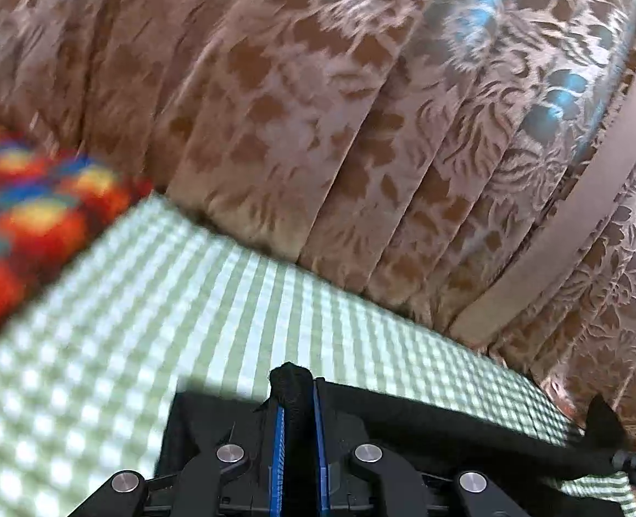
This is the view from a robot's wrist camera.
Point to a green-and-white checked bed sheet. If it isn't there, say 'can't see it'.
Answer: <78, 377>
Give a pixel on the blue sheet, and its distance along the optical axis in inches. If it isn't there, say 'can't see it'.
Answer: can't see it
depth from camera for the brown patterned curtain at <353, 130>
Use a full sentence. If it isn't there, say 'can't see it'.
Answer: The camera sees the brown patterned curtain at <353, 130> at a depth of 16 inches.
